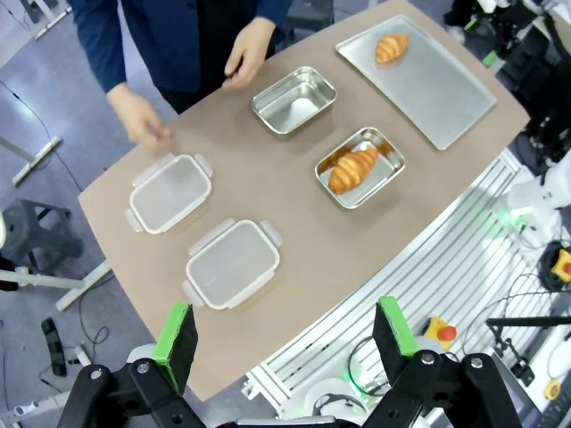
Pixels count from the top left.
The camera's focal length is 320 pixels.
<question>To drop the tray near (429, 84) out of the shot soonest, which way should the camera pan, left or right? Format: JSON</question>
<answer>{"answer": "left"}</answer>
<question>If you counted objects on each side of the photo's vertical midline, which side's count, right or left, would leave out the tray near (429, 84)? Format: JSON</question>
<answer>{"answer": "left"}</answer>
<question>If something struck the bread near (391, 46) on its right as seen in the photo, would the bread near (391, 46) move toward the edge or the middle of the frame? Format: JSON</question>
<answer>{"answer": "the middle"}</answer>
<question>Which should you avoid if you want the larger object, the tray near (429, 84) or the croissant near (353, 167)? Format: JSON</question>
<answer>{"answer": "the croissant"}</answer>
